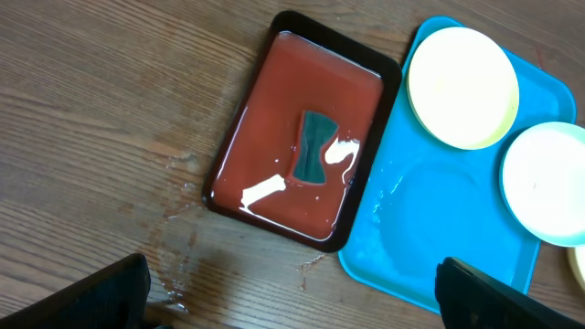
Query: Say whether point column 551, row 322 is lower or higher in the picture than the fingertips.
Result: In the picture, point column 551, row 322 appears lower than the fingertips.
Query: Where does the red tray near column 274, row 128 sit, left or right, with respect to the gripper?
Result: Easy: left.
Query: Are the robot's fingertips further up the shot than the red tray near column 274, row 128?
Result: No.
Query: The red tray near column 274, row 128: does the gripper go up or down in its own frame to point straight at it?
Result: Move the gripper down.
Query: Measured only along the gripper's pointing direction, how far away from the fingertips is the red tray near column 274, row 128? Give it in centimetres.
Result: Approx. 30.4cm.
